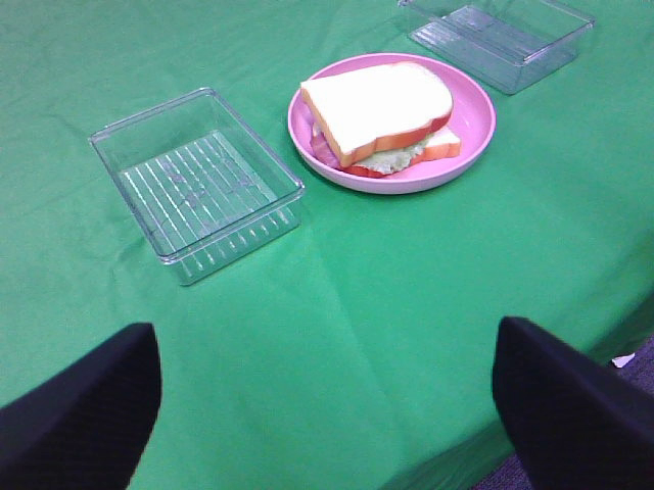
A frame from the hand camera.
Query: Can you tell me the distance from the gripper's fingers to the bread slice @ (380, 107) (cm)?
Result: It measures 39.8 cm.
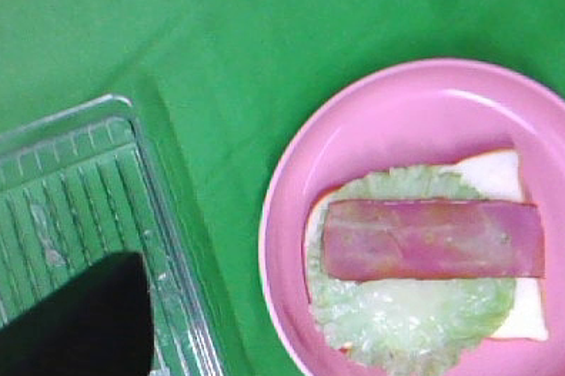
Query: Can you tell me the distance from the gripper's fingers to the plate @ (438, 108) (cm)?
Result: It measures 30.7 cm.
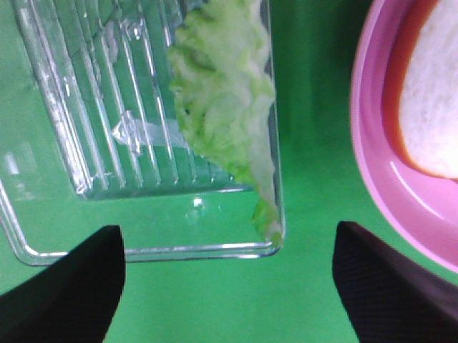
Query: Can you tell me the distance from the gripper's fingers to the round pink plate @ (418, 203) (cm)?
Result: It measures 11.3 cm.
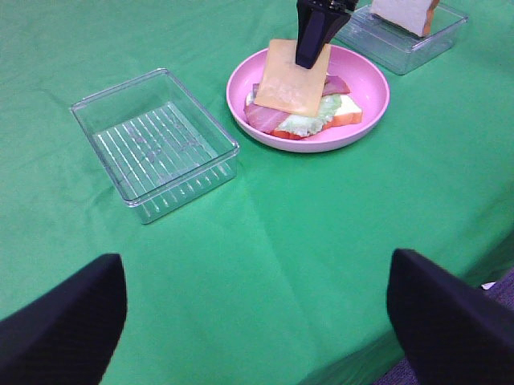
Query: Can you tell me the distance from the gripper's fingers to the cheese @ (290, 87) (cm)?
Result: It measures 39.6 cm.
